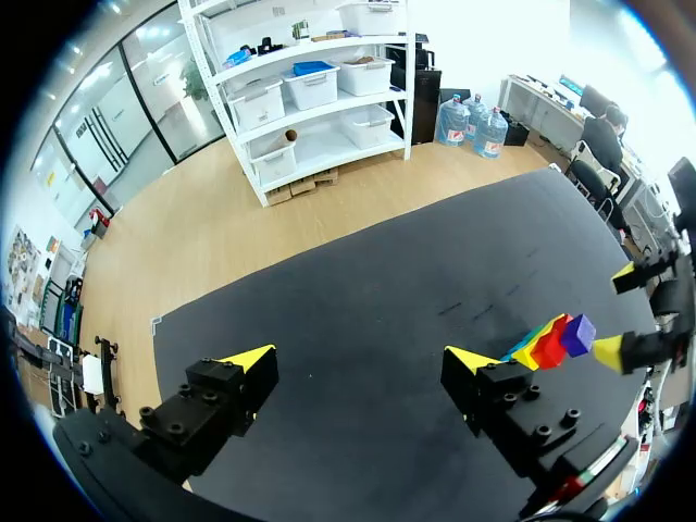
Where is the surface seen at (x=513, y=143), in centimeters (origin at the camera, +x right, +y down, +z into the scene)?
(153.5, -121.5, 163.6)

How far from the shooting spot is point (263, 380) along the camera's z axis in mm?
89

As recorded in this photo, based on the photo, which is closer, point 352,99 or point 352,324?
point 352,324

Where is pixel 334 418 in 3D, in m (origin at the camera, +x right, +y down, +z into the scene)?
(-0.032, 0.200, 0.251)

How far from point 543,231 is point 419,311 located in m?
0.342

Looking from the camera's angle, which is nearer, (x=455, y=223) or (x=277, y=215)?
(x=455, y=223)

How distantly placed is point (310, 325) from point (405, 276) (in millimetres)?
158

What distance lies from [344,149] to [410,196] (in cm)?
55.6

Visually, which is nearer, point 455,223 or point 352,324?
point 352,324

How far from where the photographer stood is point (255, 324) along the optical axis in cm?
32.0

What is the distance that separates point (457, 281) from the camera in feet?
1.094

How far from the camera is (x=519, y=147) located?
66.17 inches

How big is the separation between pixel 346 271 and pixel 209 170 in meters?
2.220

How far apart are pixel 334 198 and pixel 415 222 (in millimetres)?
1097

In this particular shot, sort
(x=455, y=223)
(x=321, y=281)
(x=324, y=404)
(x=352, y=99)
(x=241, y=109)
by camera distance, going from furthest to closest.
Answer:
(x=352, y=99) → (x=241, y=109) → (x=455, y=223) → (x=321, y=281) → (x=324, y=404)

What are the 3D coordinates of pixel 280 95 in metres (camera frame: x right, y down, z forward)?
(-0.402, -0.875, 0.883)

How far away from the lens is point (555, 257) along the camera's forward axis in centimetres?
33.7

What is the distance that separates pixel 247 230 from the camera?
4.363 ft

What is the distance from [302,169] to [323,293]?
4.084 feet

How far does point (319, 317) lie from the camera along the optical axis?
322 mm

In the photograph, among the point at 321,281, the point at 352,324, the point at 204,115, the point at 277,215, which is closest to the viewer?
the point at 352,324

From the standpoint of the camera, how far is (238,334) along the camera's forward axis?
31.2cm

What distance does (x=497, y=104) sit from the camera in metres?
1.660
